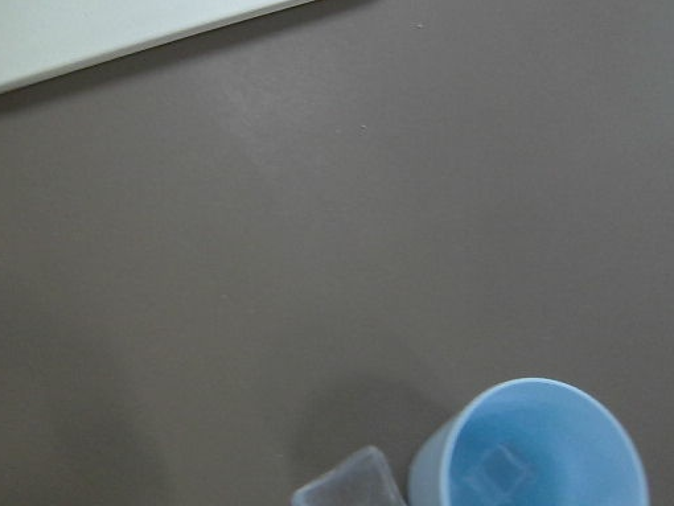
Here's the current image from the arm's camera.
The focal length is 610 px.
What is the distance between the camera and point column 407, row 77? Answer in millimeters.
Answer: about 380 millimeters
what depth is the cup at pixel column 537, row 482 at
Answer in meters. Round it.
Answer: about 0.28 meters
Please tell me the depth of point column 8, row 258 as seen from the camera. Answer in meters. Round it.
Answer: about 0.30 meters
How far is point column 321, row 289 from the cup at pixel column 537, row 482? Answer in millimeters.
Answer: about 135 millimeters
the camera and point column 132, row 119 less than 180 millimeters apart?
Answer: no
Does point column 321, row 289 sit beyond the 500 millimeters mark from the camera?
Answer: no
